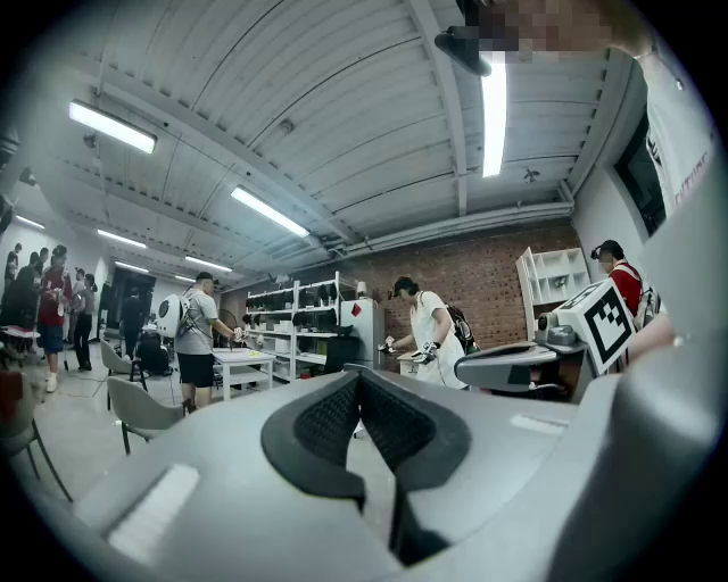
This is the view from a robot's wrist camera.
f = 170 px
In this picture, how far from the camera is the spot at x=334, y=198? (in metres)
Roughly 2.339 m.
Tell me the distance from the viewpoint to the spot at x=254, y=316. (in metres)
3.682 m from the camera.
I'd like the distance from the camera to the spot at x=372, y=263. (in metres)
Somewhere near 3.269 m.
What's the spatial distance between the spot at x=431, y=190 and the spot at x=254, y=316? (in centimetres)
They're about 439.6 cm apart.
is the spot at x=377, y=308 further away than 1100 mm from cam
yes
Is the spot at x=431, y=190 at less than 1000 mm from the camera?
no
